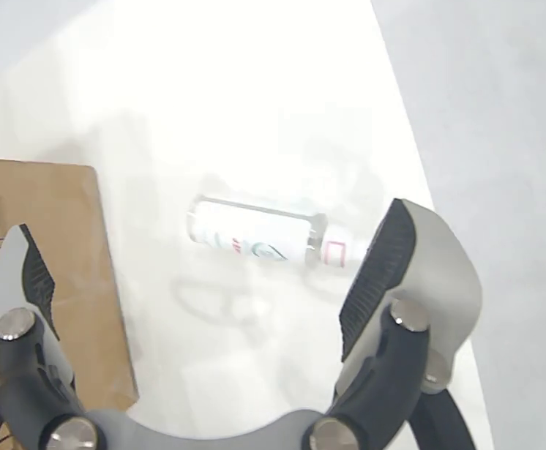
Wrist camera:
Measured from the camera, the spot at pixel (363, 135) is 245 mm away.
In camera coordinates, the spot at pixel (153, 339) has a depth of 322 mm.
From the camera's viewpoint, the closer of the spot at pixel (262, 413) and the spot at pixel (514, 274) is the spot at pixel (262, 413).
In camera coordinates, the spot at pixel (446, 290) has a depth of 83 mm.
The depth of the spot at pixel (102, 241) is 313 mm.
Relative to the camera, the spot at pixel (110, 63) sits at a depth of 301 mm.
The distance of the spot at pixel (446, 290) from the spot at pixel (110, 63) is about 331 mm.
